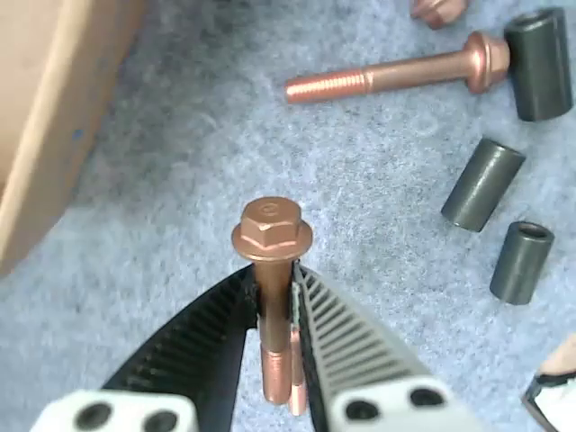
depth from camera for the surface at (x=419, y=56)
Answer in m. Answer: 0.149
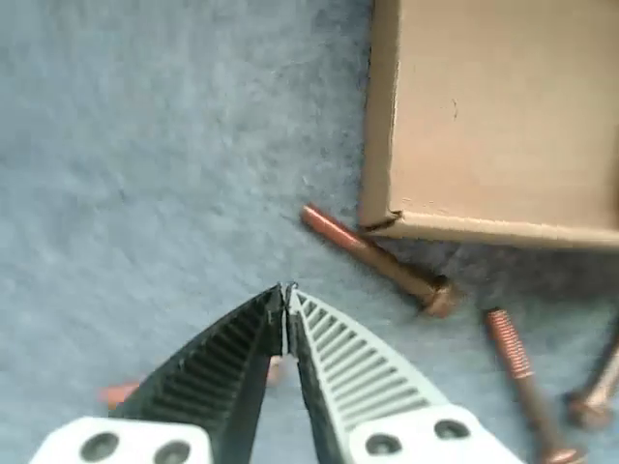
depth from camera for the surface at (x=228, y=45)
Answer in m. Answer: 0.202
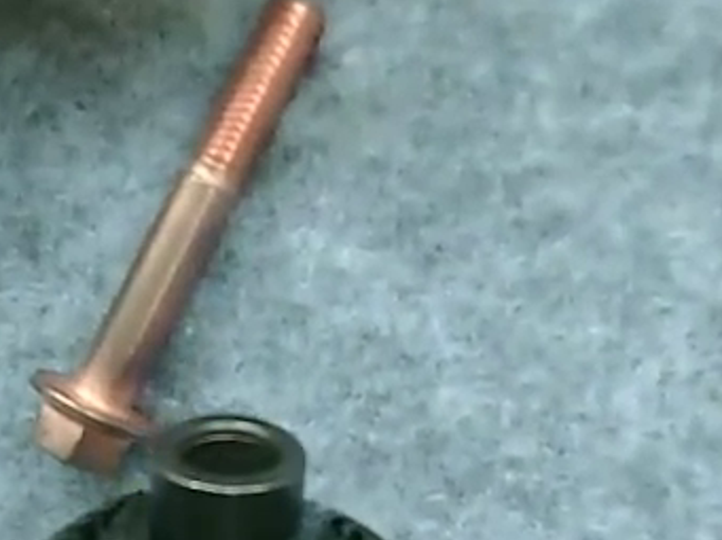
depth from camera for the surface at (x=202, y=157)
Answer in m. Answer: 0.142
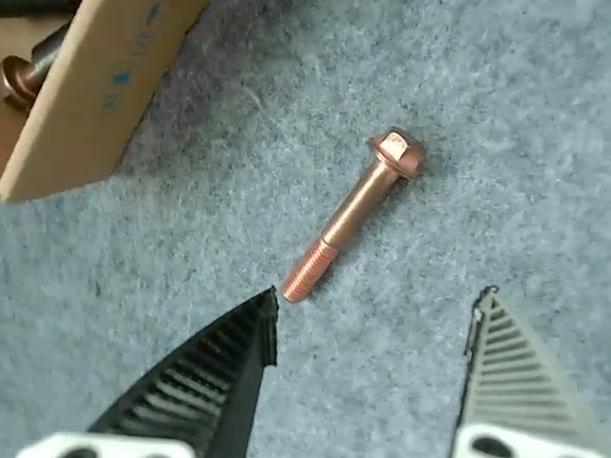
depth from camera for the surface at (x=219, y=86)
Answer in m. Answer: 0.177
